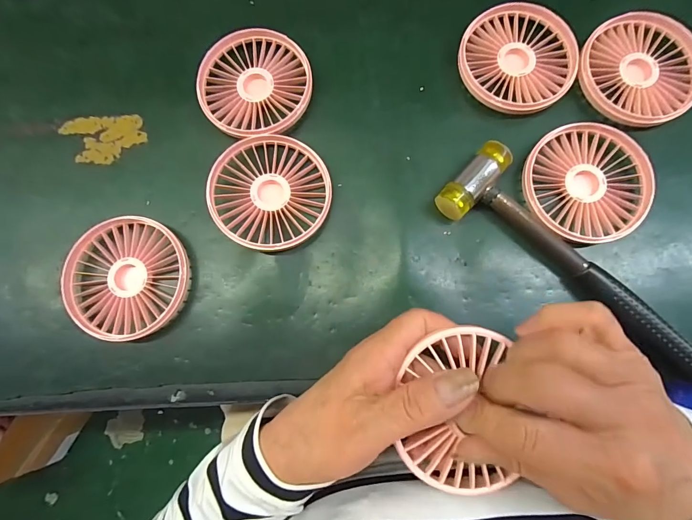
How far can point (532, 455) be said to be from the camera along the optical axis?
0.525 feet

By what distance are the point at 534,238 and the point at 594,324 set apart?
97 millimetres

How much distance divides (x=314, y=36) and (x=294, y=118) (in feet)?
0.269

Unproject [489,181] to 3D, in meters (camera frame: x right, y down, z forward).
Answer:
(0.103, -0.056, 0.261)

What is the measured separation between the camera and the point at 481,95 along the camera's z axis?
27.8 centimetres

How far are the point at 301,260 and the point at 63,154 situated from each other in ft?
0.697

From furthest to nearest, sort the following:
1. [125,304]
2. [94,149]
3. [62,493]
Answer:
[62,493], [94,149], [125,304]

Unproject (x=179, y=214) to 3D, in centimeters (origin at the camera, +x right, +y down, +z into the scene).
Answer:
(-13.1, -3.6, 28.5)

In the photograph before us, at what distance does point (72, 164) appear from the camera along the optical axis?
291mm

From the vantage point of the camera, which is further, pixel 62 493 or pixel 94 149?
pixel 62 493

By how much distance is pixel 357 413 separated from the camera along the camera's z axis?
173 mm

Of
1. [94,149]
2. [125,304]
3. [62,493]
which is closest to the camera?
[125,304]

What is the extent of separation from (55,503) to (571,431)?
47.25 inches

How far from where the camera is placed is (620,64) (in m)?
0.281

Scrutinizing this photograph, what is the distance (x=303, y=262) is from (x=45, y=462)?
0.984 metres

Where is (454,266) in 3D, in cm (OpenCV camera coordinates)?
(8.1, 0.5, 27.1)

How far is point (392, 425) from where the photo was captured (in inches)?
6.59

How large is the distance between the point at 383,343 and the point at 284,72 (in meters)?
0.228

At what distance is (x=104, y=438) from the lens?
924 mm

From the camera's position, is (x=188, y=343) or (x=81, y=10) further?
(x=81, y=10)

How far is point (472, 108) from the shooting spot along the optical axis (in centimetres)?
29.3

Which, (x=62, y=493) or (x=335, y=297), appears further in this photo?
(x=62, y=493)

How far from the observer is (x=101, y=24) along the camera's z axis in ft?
1.022
